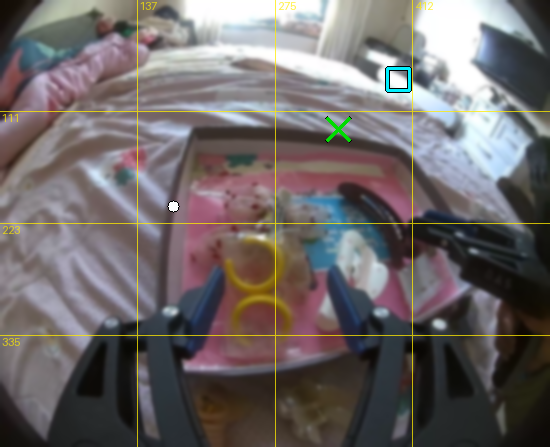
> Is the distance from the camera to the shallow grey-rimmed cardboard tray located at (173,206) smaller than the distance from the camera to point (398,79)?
Yes.
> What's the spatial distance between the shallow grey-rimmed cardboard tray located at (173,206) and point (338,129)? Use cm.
31.7 cm.
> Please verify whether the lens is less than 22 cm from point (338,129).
No.
